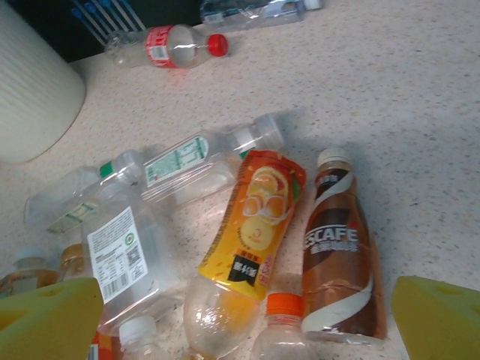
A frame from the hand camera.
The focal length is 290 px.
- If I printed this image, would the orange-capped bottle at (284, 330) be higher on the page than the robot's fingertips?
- no
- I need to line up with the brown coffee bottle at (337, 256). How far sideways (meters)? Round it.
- 0.07 m right
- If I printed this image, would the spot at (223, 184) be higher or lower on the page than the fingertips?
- higher
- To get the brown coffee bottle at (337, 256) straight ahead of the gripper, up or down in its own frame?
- down
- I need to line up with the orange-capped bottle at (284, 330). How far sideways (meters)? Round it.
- 0.03 m right
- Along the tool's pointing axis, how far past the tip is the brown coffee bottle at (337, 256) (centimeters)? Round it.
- 9 cm
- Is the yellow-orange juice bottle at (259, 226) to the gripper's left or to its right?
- right
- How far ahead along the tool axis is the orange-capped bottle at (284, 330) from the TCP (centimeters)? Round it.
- 9 cm
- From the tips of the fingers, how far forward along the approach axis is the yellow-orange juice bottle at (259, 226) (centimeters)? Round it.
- 14 cm
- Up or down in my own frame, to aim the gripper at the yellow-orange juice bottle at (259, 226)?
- down
